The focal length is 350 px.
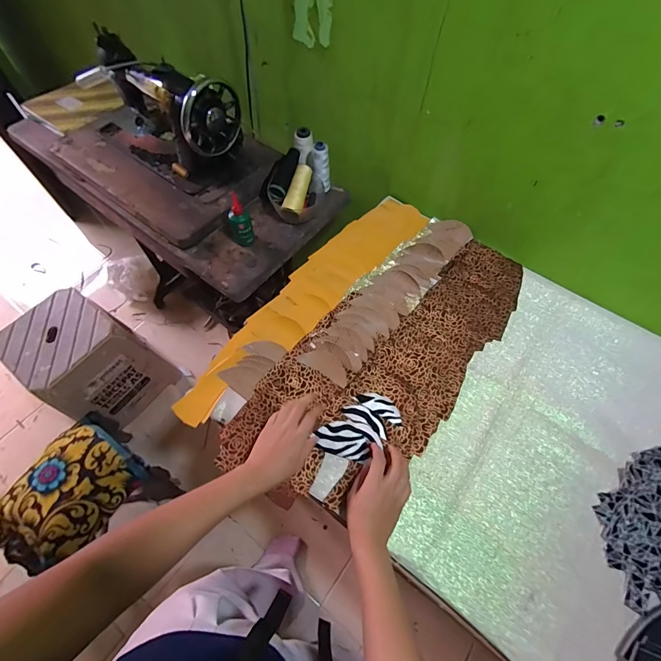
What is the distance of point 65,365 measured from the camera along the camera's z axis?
100.4 centimetres

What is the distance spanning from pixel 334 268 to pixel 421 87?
0.357m

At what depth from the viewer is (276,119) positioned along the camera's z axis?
0.906 m

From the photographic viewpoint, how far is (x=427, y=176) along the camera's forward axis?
74.1 cm

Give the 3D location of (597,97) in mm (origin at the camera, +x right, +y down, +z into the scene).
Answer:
(369, -322, 487)

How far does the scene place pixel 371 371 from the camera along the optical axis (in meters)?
0.619

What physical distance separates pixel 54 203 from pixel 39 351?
1283 mm

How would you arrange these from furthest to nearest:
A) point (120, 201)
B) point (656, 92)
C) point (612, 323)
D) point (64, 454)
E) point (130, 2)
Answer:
1. point (130, 2)
2. point (64, 454)
3. point (120, 201)
4. point (612, 323)
5. point (656, 92)

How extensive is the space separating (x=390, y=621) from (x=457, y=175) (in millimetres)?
717

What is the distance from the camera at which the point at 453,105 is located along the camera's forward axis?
617 millimetres

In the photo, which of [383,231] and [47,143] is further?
[47,143]

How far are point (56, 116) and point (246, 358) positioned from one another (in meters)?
0.951

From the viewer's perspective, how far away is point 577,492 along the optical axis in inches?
21.04

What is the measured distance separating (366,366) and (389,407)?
0.081 meters

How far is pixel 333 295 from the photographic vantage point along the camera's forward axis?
0.704 meters

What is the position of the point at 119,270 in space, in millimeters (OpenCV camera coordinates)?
(-882, -252, 1472)

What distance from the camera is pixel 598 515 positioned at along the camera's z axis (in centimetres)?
51.7

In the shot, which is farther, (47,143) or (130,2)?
(130,2)

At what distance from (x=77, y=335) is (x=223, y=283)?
641mm

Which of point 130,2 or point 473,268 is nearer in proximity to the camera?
point 473,268

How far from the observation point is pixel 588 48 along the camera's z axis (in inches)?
18.20

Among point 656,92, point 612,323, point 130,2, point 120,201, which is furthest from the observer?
point 130,2

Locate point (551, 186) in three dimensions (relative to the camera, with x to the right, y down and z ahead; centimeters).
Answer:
(38.0, -24.7, 60.6)
